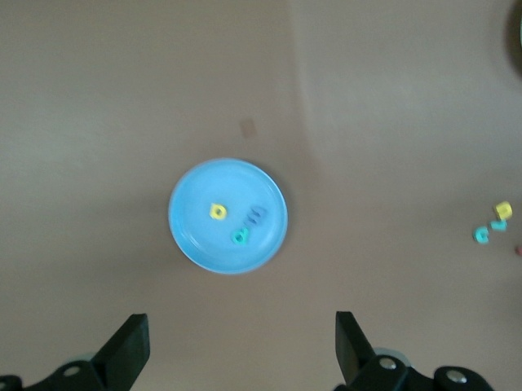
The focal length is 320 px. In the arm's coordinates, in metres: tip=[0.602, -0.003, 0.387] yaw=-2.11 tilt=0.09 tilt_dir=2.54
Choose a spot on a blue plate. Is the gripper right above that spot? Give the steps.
Blue plate: pixel (227, 208)
Spot straight below the gripper: (258, 195)
Gap right in the image ≈ -0.055 m
Gap up in the image ≈ -0.021 m
Image right, in the arm's axes = (cos(yaw), sin(yaw)) = (cos(-2.11), sin(-2.11)) = (-0.513, -0.858)
Image up, in the arm's axes = (-sin(yaw), cos(yaw)) = (0.858, -0.513)
Move = gap right × image right + gap up × image up = -0.055 × (-0.513, -0.858) + (-0.021) × (0.858, -0.513) = (0.010, 0.058) m
Target = tip + move = (0.602, -0.003) + (0.010, 0.058) = (0.612, 0.055) m
Distance to move = √(0.010² + 0.058²) = 0.059 m
Lined up (within 0.02 m)? 0.059 ≥ 0.02, so no
